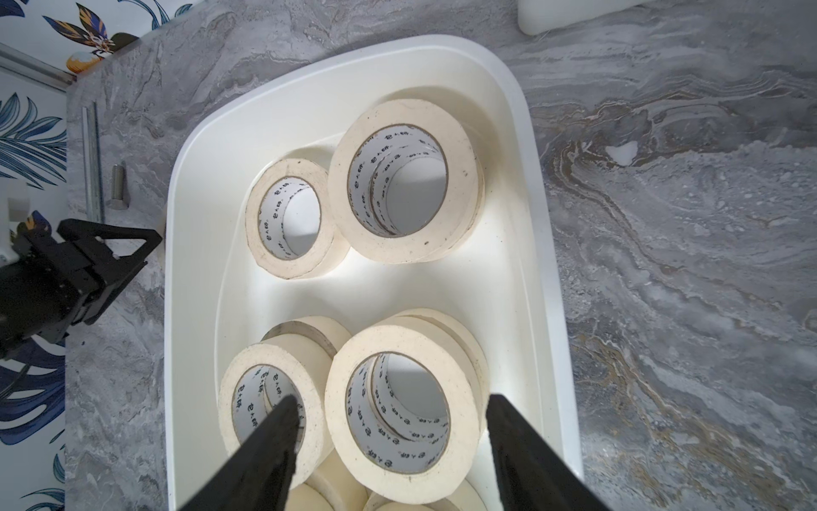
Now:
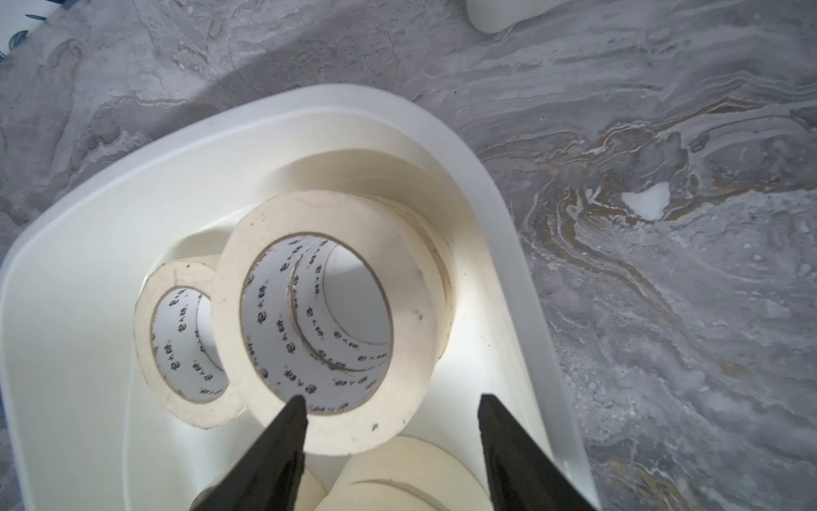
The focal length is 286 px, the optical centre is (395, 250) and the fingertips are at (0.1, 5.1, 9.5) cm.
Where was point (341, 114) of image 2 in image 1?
[439, 55]
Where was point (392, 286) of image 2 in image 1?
[451, 155]
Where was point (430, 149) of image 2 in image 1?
[494, 76]
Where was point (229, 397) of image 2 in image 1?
[310, 256]
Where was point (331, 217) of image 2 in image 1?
[421, 115]
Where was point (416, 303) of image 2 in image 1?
[465, 166]
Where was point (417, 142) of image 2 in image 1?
[487, 71]
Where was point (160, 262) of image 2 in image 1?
[276, 161]
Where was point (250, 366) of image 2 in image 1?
[349, 206]
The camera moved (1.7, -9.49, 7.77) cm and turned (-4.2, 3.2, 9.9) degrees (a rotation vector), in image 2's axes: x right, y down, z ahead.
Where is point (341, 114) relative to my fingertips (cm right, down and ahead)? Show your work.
Same point in image 1: (439, 55)
Lens distortion: small, but non-square pixels can throw off triangulation
Depth by eye ≈ 10.9 cm
Right of the camera ≈ -2.1 cm
Down from the camera ≈ -4.8 cm
From the fingertips = (right, down, depth) − fingertips = (-2.1, -4.8, 10.9) − (0.1, 5.1, 9.5) = (-2.2, -9.9, 1.4) cm
Would the fingertips close on that exact spot? no
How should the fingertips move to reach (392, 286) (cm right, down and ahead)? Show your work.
Same point in image 1: (451, 155)
Lens distortion: small, but non-square pixels can throw off triangulation
Depth by eye ≈ 11.4 cm
Right of the camera = (x − centre x) × depth ÷ focal length = (392 − 395) × 11.4 ÷ 286 = -0.1 cm
Down from the camera = (y − centre y) × depth ÷ focal length = (286 − 250) × 11.4 ÷ 286 = 1.4 cm
From the fingertips = (right, down, depth) − fingertips = (-0.1, 1.4, 11.4) − (0.1, 5.1, 9.5) = (-0.2, -3.7, 1.9) cm
Would the fingertips close on that exact spot? no
